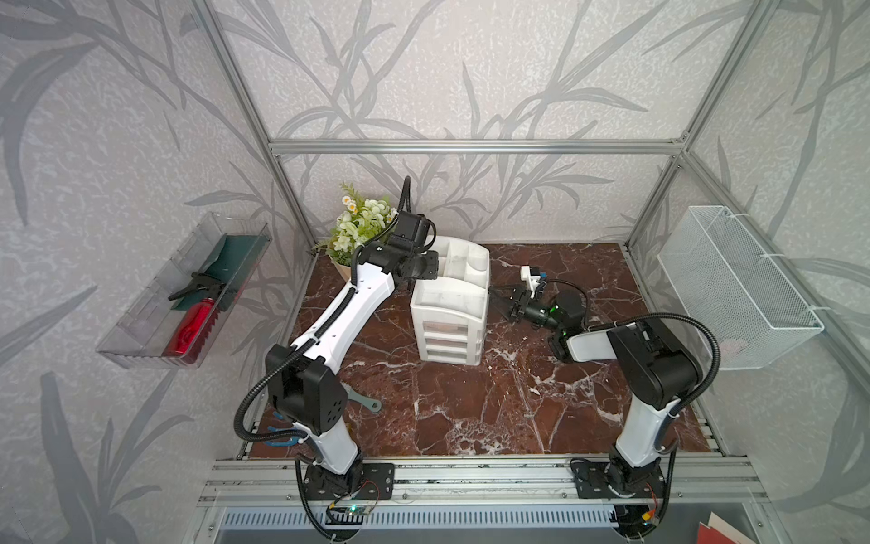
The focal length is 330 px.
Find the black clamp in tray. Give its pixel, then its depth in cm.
(213, 286), 66.6 cm
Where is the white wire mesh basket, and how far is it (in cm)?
(755, 304), 61.8 cm
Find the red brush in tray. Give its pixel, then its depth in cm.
(187, 342), 56.6 cm
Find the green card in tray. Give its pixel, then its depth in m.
(235, 255), 0.777 m
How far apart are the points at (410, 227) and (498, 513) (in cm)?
63.3
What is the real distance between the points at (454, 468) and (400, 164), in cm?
84.8
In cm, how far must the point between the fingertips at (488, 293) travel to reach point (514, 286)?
8.4
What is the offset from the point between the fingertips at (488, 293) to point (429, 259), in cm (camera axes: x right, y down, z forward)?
-14.2, -8.5, -11.1
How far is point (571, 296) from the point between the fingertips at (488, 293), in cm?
20.8
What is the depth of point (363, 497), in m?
0.725
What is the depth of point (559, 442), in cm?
80.9
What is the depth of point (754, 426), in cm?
76.9
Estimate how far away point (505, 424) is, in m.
0.835
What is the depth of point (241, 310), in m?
0.886
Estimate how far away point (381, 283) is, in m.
0.542
